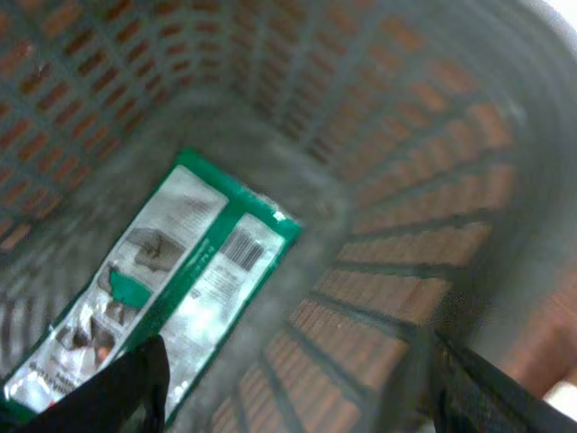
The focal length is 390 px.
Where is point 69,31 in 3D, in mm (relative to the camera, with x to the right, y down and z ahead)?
(-137, -115, 246)

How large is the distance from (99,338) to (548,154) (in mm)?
359

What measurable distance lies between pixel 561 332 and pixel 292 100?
41.3 cm

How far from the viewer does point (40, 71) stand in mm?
249

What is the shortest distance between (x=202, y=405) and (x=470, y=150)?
0.312 metres

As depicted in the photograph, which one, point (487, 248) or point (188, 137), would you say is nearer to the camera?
point (487, 248)

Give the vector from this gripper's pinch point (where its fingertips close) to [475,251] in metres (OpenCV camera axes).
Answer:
(0.090, -0.016, 0.094)

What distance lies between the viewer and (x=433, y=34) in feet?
0.635

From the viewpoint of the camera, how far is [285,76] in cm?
31.9

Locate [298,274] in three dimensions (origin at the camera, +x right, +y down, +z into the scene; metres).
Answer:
(0.010, 0.058, 0.388)

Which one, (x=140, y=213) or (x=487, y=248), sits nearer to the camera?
(x=487, y=248)

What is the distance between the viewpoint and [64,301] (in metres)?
0.360

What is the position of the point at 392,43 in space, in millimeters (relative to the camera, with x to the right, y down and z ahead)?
(58, -97, 216)

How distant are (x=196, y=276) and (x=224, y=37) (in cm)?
21.2

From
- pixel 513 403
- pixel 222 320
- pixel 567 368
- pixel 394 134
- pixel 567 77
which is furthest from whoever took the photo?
pixel 567 368

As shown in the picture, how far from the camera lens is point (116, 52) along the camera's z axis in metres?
0.292

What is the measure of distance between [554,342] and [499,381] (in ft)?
1.566

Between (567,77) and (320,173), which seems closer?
(567,77)

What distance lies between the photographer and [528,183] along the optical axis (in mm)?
179

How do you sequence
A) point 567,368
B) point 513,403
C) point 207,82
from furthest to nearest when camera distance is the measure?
point 567,368, point 207,82, point 513,403

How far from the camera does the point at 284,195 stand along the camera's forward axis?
404 mm

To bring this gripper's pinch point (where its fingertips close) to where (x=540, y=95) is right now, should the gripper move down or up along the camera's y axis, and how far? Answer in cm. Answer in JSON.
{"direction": "up", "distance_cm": 8.9}

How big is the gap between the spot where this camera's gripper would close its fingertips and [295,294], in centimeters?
29.3

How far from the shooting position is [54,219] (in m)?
0.363

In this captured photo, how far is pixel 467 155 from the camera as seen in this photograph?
22.8cm

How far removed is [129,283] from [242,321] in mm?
109

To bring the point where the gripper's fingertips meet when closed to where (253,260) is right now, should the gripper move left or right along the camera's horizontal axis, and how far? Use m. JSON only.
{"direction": "left", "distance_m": 0.036}
